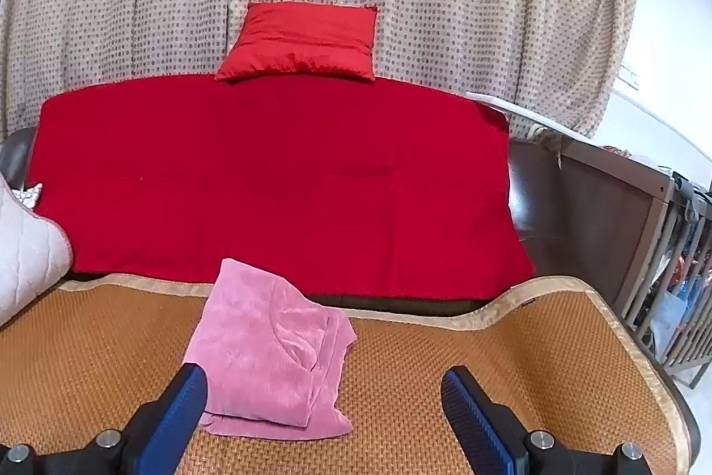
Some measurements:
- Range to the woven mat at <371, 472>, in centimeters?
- ~35.2 cm
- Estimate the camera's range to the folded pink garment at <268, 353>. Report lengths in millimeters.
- ~408 mm
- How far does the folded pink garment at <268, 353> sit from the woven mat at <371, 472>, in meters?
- ~0.189 m
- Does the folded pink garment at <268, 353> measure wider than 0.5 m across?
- No
